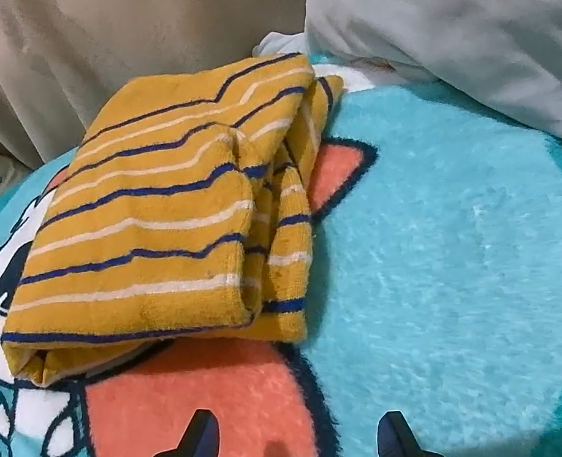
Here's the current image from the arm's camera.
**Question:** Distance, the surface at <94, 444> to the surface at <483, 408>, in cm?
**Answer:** 20.0

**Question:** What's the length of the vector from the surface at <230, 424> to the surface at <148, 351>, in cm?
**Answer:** 7.1

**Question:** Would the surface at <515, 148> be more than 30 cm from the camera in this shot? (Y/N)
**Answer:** N

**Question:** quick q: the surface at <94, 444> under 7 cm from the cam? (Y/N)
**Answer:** N

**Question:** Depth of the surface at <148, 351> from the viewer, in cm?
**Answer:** 19.4

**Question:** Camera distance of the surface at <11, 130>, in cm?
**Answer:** 47.4

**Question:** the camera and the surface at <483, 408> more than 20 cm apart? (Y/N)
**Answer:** N

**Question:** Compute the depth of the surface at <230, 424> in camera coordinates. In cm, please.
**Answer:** 15.1

